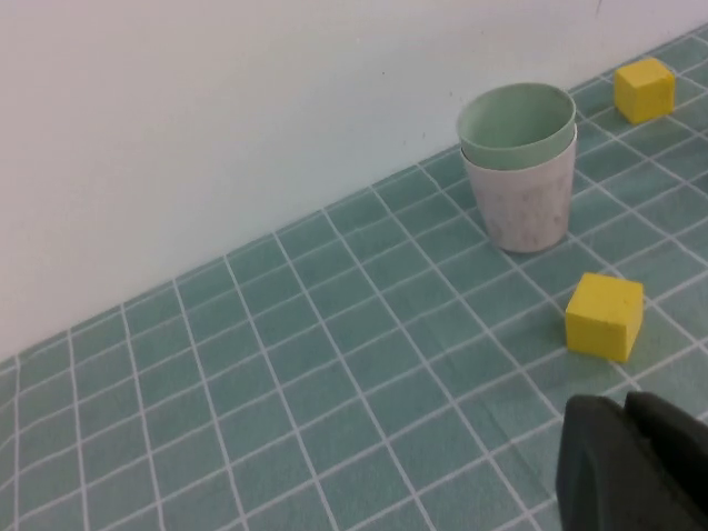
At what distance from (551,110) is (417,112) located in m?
0.169

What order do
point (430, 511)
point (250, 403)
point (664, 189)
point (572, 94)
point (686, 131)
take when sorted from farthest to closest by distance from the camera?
point (572, 94) → point (686, 131) → point (664, 189) → point (250, 403) → point (430, 511)

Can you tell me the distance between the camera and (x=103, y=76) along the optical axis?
19.99 inches

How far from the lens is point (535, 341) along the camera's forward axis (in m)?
0.463

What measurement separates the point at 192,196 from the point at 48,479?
25.1cm

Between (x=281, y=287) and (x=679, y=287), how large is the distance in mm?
307

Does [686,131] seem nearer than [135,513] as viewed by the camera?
No

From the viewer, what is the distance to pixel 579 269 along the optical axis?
1.645 feet

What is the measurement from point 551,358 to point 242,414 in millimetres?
219

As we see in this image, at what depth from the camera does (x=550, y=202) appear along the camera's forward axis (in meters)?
0.484

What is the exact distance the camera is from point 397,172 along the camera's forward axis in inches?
26.03

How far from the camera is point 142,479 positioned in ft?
1.530

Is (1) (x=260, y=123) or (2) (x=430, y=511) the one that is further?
(1) (x=260, y=123)

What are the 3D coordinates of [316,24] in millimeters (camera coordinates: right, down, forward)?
(-30, -193, 546)

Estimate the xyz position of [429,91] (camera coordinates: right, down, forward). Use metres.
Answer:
(0.069, -0.160, 0.623)

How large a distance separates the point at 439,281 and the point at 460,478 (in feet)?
0.569

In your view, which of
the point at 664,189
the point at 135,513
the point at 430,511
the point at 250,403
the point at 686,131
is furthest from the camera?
the point at 686,131

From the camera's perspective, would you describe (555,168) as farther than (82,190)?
No

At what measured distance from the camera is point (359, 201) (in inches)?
25.30

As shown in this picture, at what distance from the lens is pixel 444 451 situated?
1.370 ft

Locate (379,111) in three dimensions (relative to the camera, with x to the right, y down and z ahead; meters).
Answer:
(0.023, -0.140, 0.616)

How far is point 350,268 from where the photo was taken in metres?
0.574

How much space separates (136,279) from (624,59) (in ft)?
1.722
